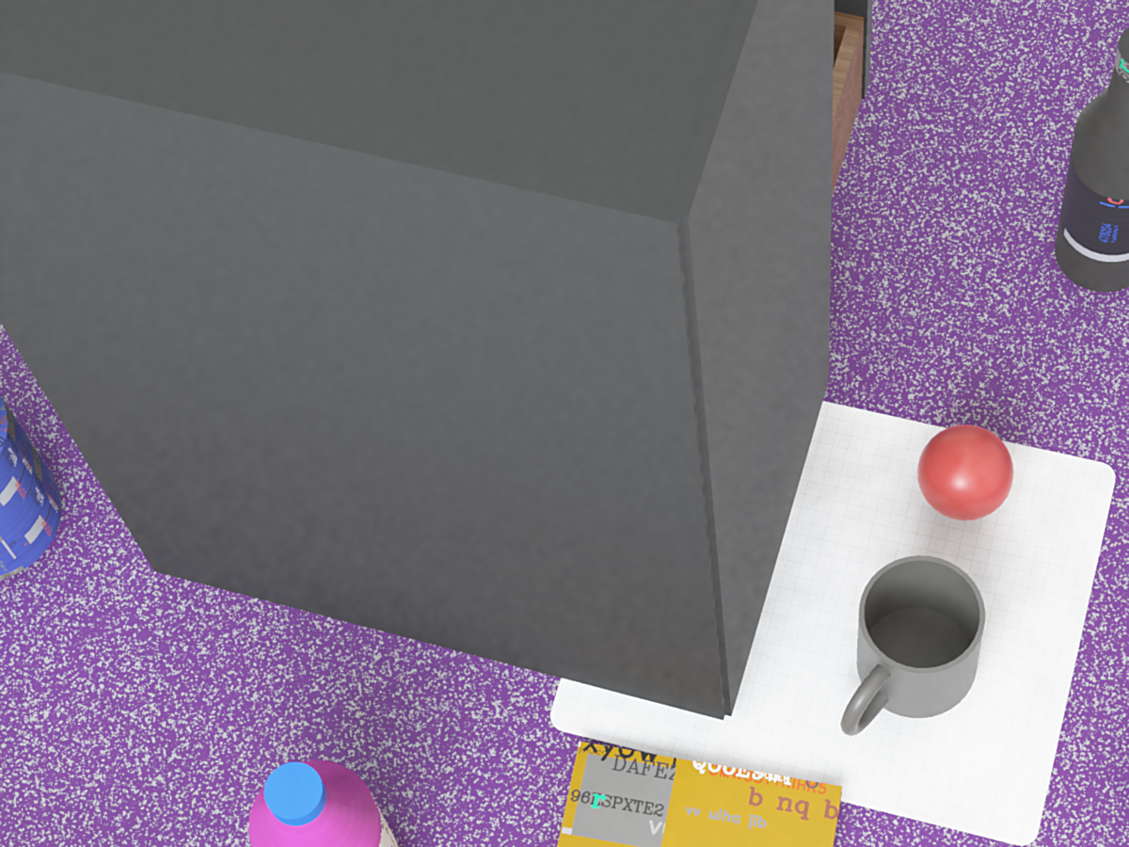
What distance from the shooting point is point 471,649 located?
5.066ft

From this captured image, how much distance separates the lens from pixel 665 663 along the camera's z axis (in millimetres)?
1460

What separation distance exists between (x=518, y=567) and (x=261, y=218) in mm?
352

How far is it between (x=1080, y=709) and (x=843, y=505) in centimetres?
18.5

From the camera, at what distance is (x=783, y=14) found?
1094mm

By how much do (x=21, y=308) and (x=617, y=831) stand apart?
0.467 metres

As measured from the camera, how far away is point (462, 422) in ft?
4.030

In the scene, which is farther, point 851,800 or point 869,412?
point 869,412

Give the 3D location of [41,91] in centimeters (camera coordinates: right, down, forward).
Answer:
(-20.9, -13.3, 104.6)

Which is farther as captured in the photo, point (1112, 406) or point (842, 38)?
point (1112, 406)

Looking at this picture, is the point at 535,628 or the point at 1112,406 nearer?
the point at 535,628

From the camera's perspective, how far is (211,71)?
1033 millimetres

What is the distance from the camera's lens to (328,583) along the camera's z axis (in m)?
1.512

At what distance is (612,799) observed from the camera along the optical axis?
1.496 meters

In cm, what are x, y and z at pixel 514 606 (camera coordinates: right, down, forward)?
(-2.8, 10.1, 144.9)

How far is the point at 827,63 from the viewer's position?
1263mm

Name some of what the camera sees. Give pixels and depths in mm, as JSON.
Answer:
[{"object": "bottle", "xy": [317, 809], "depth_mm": 1329}, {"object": "ball", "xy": [965, 472], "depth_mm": 1516}]

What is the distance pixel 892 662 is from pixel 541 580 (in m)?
0.206
